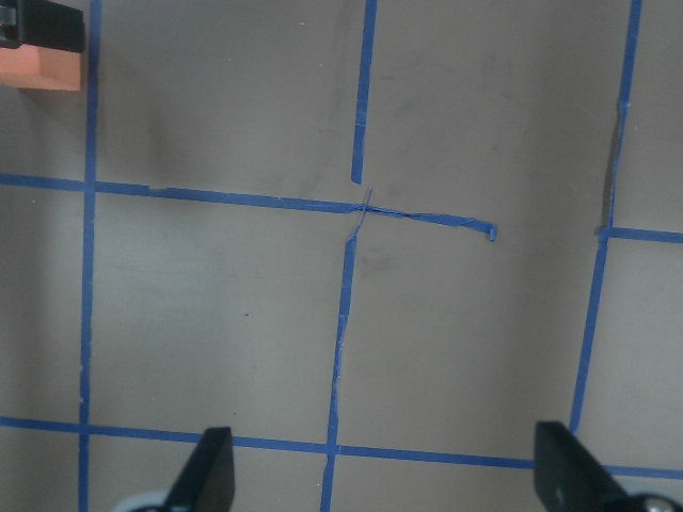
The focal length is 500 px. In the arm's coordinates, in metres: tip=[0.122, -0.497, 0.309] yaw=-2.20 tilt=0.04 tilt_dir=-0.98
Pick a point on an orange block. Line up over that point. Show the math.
Orange block: at (29, 66)
Where the gripper would land: (354, 298)
Gap right in the picture: about -0.250 m
Gap up in the picture: about 0.198 m
Picture right, in the arm's axes = (cos(yaw), sin(yaw)) = (cos(-2.20), sin(-2.20)) = (-0.589, -0.808)
Picture up, in the arm's axes = (-sin(yaw), cos(yaw)) = (0.808, -0.589)
Move = gap right * picture right + gap up * picture up = -0.250 * (-0.589, -0.808) + 0.198 * (0.808, -0.589) = (0.307, 0.085) m
Target = tip + move = (0.122, -0.497) + (0.307, 0.085) = (0.429, -0.412) m
Length of the move = sqrt(0.307^2 + 0.085^2) = 0.319 m
Lined up already (within 0.02 m)? 0.319 >= 0.02, so no
